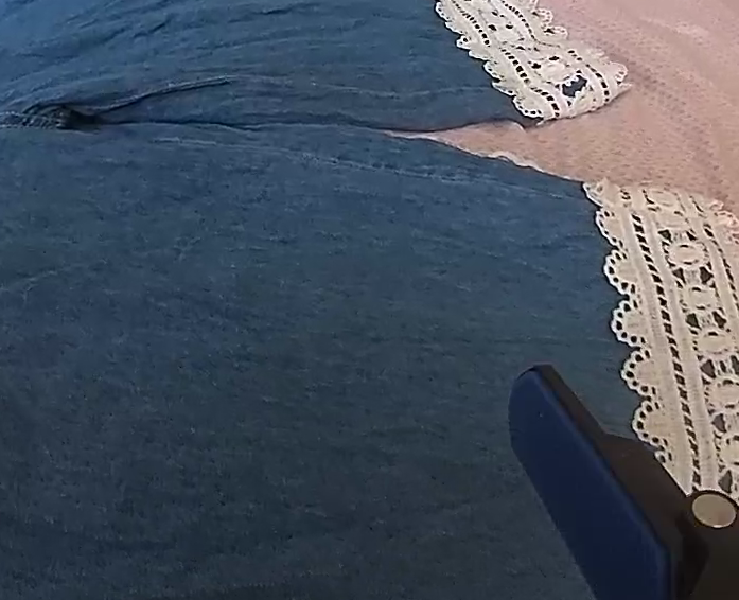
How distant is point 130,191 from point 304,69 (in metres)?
0.115

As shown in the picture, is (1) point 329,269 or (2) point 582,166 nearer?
(1) point 329,269

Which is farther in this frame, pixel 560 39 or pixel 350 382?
pixel 560 39

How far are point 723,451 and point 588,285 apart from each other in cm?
7.4

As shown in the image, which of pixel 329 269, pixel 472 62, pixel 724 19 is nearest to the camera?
pixel 329 269

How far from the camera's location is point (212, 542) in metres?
0.156

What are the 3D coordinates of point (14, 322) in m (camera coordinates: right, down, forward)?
(-0.111, 0.010, 0.184)

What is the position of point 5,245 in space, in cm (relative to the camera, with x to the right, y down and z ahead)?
(-12.6, -1.6, 20.2)

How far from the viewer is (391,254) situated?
21.7 cm

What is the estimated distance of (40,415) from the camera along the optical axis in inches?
6.59

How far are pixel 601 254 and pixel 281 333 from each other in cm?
11.6

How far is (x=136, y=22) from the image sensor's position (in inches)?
11.98

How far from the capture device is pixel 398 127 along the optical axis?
27.5 centimetres

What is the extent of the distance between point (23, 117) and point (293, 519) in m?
0.195

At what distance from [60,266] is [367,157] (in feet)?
0.391

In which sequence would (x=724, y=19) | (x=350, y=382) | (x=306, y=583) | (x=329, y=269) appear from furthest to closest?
(x=724, y=19), (x=329, y=269), (x=350, y=382), (x=306, y=583)

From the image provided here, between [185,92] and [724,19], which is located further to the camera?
[724,19]

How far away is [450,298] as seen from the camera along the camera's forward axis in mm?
209

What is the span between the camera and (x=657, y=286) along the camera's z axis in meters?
0.217

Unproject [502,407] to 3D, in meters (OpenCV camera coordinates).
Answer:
(0.039, 0.032, 0.188)

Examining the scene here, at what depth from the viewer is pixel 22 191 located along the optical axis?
216mm

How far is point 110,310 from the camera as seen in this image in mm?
192

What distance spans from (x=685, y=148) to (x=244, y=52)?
0.742 ft
